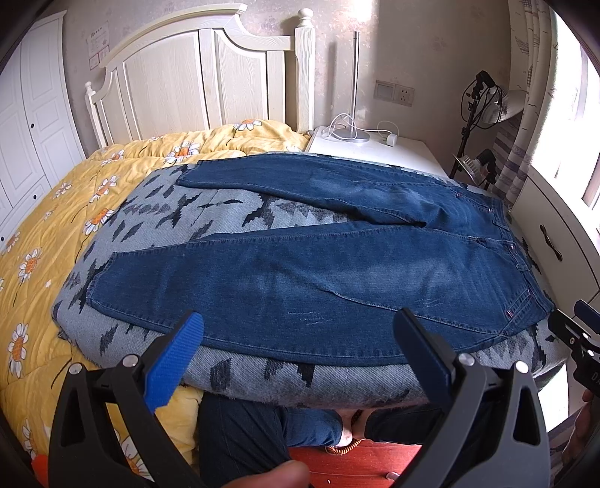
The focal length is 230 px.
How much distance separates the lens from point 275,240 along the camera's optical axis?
0.38m

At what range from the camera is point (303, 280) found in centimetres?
33.0

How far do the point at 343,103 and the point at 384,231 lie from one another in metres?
0.74

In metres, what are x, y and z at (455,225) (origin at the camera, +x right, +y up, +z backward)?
(0.325, 0.046, -0.405)

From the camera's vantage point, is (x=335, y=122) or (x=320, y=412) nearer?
(x=320, y=412)

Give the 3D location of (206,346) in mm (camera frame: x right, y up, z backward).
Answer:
(-115, -124, -257)

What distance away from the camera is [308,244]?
1.245ft

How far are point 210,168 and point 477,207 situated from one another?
74.9cm

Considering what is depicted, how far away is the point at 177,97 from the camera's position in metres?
0.86

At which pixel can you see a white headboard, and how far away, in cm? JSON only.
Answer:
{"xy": [195, 75], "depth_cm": 77.9}

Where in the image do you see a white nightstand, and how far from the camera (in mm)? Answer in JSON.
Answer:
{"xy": [375, 146], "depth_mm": 783}

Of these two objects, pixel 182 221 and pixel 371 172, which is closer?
pixel 182 221

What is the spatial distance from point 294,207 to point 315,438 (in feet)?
1.80

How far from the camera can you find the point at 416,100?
0.76 metres

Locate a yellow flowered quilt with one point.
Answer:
(45,233)

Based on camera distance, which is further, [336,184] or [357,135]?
[357,135]

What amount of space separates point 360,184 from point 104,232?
0.66m

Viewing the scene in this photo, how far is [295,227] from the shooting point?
40.6 centimetres

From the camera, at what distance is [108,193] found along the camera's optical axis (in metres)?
0.66

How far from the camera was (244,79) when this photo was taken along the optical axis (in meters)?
0.79

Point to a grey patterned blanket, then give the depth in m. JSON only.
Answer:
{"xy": [225, 210], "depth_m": 0.447}
